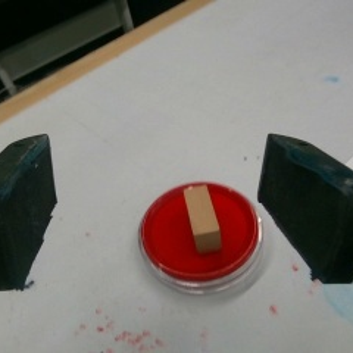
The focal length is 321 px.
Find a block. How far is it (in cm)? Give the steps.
Location: (200, 219)
Endpoints: (194, 186), (211, 251)
Apparent span = √((211 − 194)² + (251 − 186)²) = 67 px
True span ≈ 4.1 cm
Depth = focal length × true span / apparent span = 321 × 4.1 / 67 = 19.6 cm
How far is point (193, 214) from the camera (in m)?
0.19
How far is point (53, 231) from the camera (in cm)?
25.5
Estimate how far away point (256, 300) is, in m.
0.18
